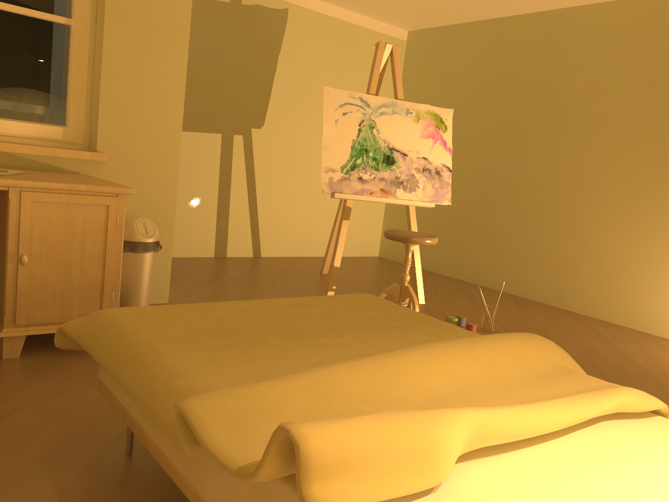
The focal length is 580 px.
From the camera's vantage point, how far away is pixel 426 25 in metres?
5.76

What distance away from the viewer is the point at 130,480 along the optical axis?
159 cm

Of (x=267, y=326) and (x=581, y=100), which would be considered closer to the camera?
(x=267, y=326)

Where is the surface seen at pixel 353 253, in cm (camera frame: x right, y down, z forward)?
(21, 2, 616)

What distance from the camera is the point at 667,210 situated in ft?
13.4

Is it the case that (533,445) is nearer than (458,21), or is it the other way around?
(533,445)

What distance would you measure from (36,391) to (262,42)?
3807 millimetres

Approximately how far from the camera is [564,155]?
15.4 feet

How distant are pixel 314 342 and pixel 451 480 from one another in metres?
0.65

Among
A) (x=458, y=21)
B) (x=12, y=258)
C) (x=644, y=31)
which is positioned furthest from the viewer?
(x=458, y=21)

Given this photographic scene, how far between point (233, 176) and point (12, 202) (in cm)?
295

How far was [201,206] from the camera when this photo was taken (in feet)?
16.3

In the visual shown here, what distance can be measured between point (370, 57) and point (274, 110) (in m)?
1.26

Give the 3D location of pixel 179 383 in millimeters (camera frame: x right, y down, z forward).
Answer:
(-330, 283, 1238)

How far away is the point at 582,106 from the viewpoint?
4.58m

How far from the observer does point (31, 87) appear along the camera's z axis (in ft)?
9.61

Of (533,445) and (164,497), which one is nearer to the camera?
(533,445)

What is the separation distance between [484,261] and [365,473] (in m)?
4.59

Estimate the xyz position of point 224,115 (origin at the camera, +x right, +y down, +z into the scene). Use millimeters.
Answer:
(-942, -1160, 4956)

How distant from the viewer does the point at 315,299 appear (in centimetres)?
212

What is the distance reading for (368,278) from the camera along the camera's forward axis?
500 centimetres

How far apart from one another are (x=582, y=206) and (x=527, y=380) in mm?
3456

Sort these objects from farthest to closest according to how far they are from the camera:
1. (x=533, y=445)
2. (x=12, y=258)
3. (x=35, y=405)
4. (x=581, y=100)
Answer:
(x=581, y=100), (x=12, y=258), (x=35, y=405), (x=533, y=445)
